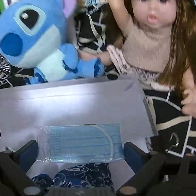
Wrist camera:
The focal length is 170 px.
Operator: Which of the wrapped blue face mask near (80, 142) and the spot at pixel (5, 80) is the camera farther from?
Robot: spot at pixel (5, 80)
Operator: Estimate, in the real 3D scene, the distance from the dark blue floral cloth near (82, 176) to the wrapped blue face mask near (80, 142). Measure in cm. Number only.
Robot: 4.0
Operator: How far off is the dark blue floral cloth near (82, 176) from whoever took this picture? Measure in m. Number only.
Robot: 0.156
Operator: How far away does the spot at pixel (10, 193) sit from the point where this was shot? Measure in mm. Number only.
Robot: 51
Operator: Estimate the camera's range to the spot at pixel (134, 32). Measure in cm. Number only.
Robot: 24.5
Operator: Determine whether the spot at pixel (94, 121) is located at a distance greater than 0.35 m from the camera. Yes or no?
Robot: No.
